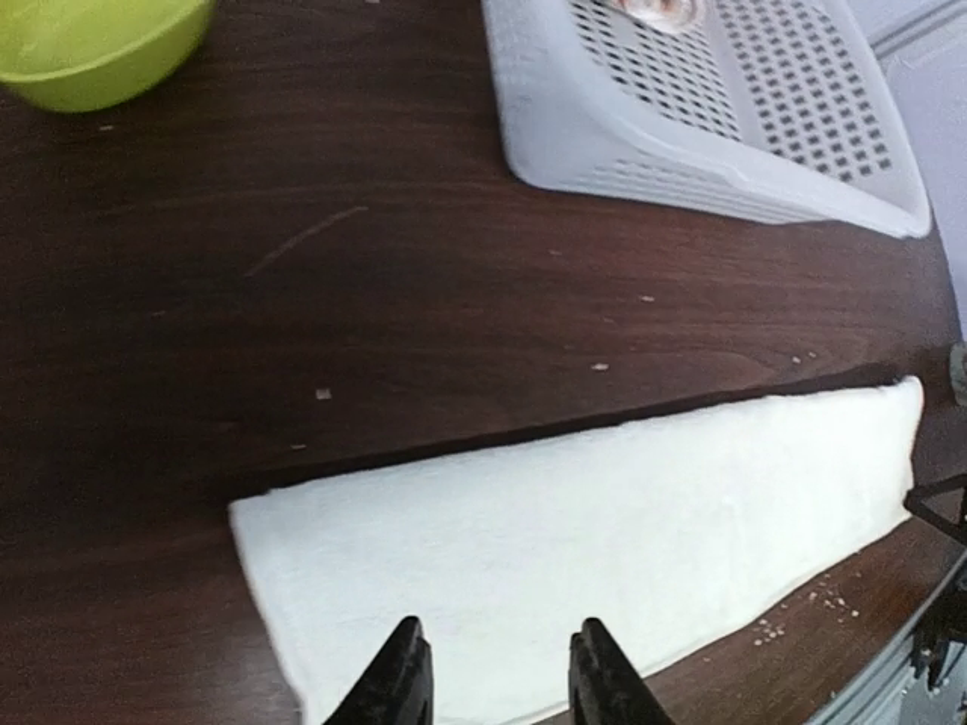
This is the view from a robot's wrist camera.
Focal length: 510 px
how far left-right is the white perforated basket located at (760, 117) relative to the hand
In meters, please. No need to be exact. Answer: 0.17 m right
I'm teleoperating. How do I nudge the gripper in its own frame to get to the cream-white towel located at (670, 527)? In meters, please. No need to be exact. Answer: 0.08 m right, 0.08 m down, 0.12 m forward
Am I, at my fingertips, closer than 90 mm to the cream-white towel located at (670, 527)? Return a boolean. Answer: False
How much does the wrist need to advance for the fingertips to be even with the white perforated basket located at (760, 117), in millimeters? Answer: 267 mm
